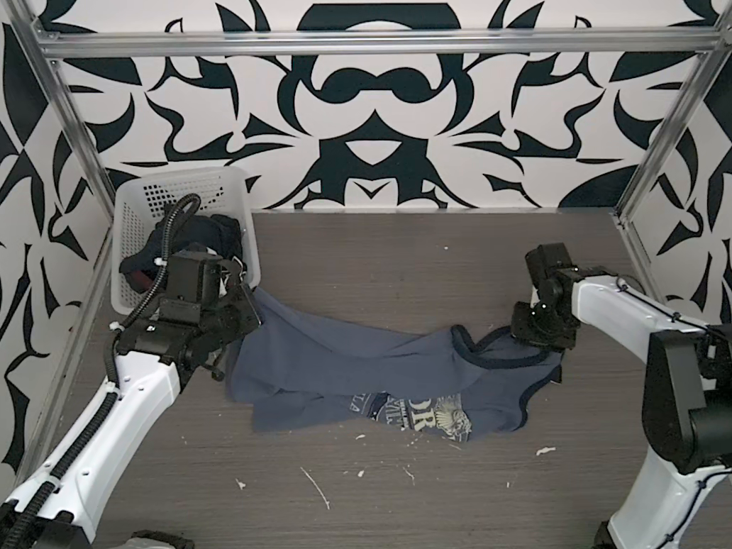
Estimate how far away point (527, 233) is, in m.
1.258
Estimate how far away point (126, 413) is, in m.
0.495
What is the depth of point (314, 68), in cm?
101.3
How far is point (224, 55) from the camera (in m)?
0.992
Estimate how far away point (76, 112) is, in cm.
106.4
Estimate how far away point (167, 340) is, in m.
0.572
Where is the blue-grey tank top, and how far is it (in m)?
(290, 367), 0.900 m
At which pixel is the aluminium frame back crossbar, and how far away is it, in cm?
(47, 45), 94.5 cm
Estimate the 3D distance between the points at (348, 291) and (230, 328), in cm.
41.7
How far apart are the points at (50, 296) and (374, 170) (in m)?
0.703
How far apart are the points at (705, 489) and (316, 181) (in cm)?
90.7
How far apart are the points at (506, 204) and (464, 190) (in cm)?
11.0
